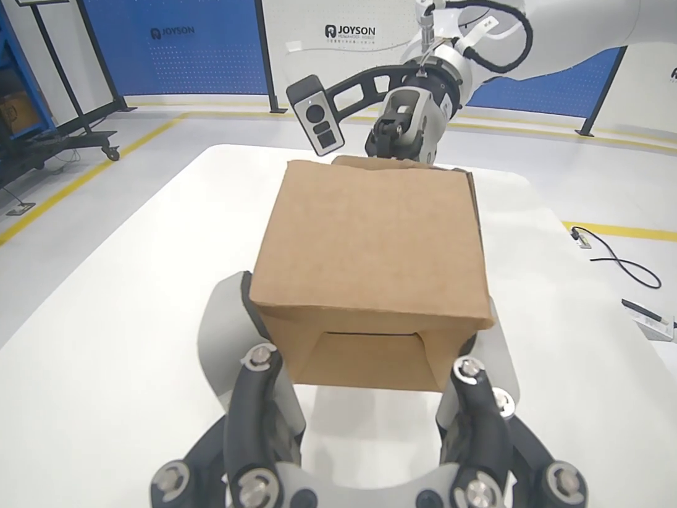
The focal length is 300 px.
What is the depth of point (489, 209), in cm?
45.2
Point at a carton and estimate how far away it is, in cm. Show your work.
Location: (370, 237)
Opposite edges: (255, 265), (487, 281)
Span in the image = √((487 - 255)² + (281 - 265)²) = 233 px
True span ≈ 7.8 cm
Distance from the camera = focal length · true span / span in the image = 300 · 7.8 / 233 = 10.0 cm
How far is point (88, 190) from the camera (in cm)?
162.0
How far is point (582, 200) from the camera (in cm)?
176.9
